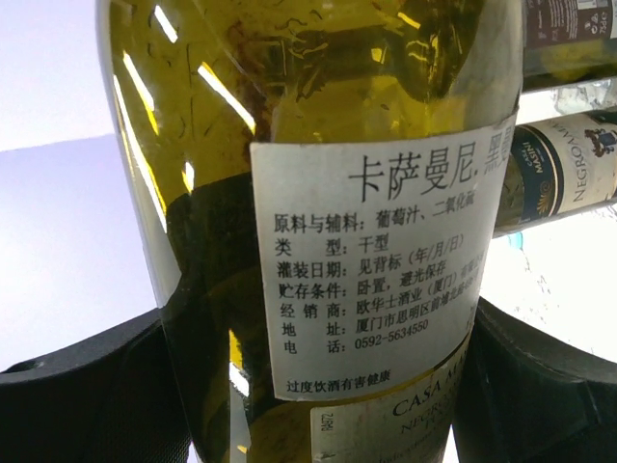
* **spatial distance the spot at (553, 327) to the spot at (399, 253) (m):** 0.490
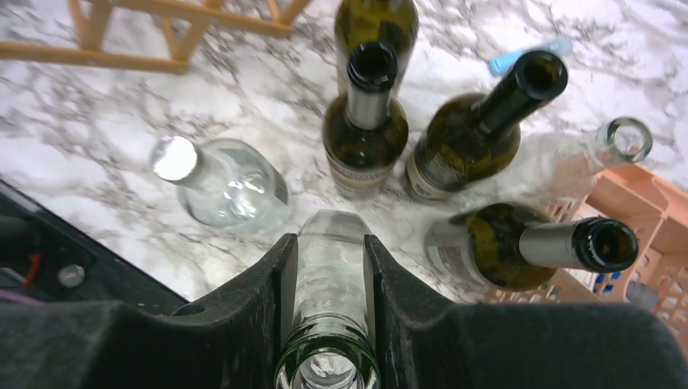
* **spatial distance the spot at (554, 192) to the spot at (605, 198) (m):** 0.157
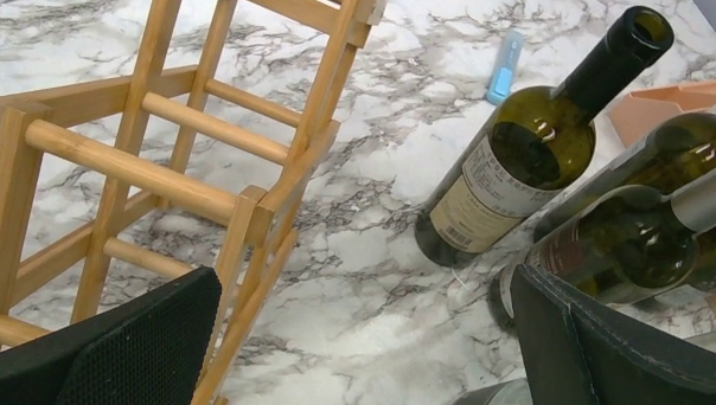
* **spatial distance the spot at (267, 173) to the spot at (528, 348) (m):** 0.397
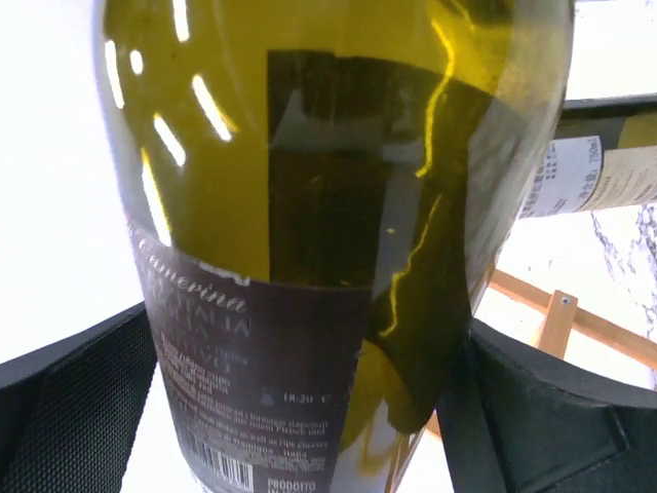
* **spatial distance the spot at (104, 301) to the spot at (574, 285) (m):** 0.595
